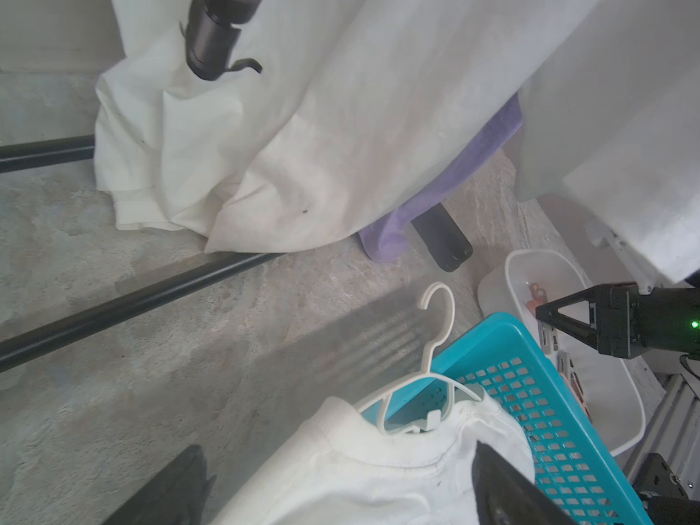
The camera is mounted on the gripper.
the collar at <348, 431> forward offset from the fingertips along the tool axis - 57 millimeters
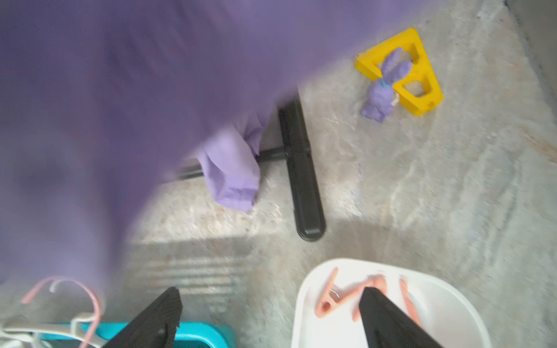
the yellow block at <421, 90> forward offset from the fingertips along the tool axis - 262 millimeters
